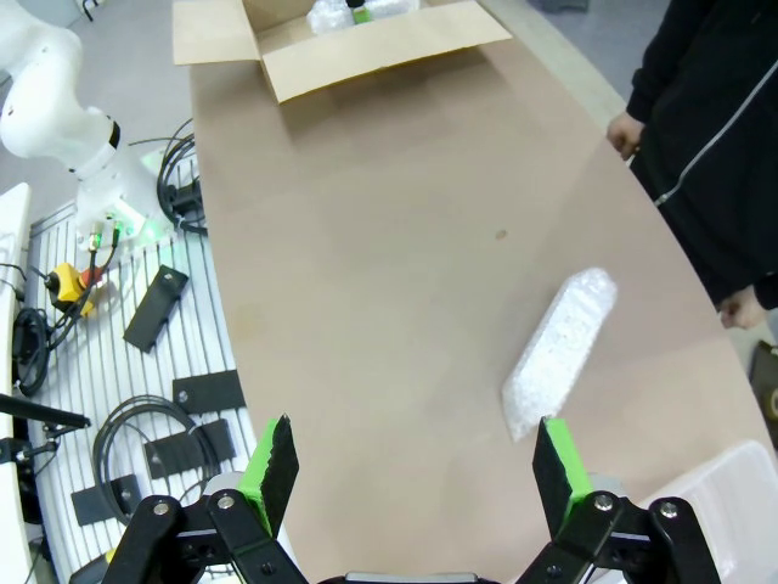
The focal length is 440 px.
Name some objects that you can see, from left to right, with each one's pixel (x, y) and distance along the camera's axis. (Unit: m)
1. black rectangular plate: [89, 505], 0.553 m
2. black rectangular plate: [165, 290], 0.683 m
3. black rectangular plate: [175, 454], 0.585 m
4. black rectangular plate: [221, 391], 0.619 m
5. open cardboard box: [296, 61], 0.536 m
6. bubble wrapped package: [556, 354], 0.398 m

